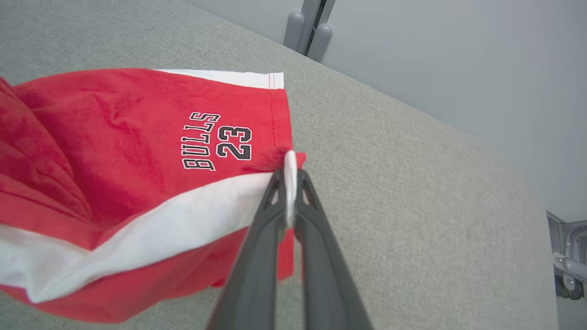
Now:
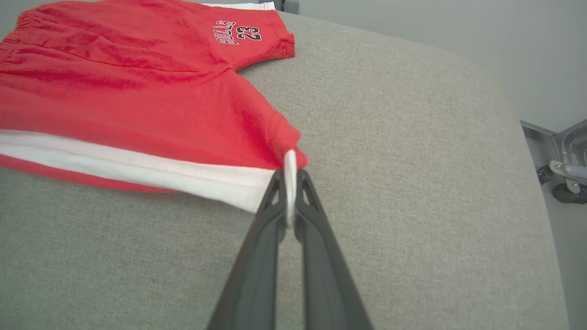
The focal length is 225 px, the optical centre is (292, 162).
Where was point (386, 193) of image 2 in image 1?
out of view
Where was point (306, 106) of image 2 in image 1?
hidden
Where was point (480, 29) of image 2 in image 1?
[523, 110]
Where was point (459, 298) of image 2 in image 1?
out of view
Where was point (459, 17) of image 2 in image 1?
[504, 93]
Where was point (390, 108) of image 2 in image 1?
[424, 244]
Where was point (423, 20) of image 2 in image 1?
[465, 86]
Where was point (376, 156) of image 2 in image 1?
[398, 319]
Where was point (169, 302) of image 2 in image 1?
out of view
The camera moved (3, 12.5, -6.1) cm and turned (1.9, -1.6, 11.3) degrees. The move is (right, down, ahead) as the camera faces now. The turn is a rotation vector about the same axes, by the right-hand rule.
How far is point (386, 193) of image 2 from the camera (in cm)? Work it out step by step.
Same point in image 1: out of view, so can't triangulate
Depth ≈ 22.4 cm
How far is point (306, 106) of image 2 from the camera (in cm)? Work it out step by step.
Same point in image 1: hidden, so can't triangulate
Depth ≈ 25.7 cm
